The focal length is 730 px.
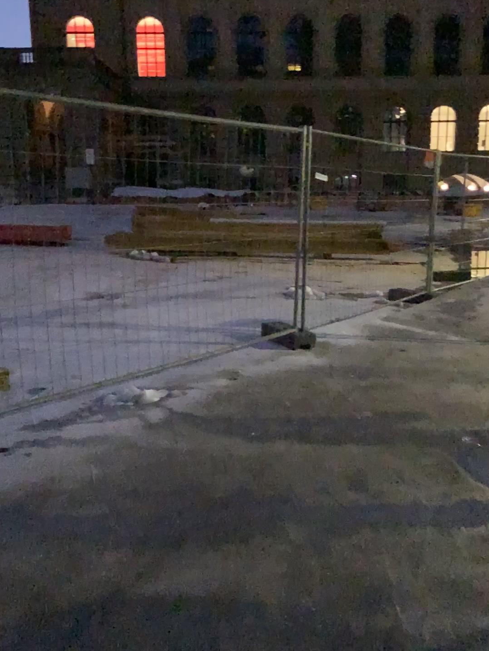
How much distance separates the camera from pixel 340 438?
14.3 ft

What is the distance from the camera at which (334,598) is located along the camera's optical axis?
265cm

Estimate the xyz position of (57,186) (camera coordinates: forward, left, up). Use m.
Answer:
(4.39, 1.11, 0.82)

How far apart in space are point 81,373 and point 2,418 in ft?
2.00

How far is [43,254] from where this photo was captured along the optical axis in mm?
4359

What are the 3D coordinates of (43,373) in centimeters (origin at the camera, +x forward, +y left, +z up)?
(453, 124, -30)

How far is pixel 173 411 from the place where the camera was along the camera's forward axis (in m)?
4.76

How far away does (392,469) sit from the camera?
3.91 metres

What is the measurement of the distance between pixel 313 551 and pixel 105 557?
2.81 ft

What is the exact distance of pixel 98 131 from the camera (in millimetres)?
4574

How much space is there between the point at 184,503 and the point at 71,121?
7.83 ft

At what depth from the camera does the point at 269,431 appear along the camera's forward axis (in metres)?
4.46

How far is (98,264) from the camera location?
4740 millimetres

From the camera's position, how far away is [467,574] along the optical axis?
283 cm

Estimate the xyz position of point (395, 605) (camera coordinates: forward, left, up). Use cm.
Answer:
(261, -55, -103)

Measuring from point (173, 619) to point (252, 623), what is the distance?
28cm
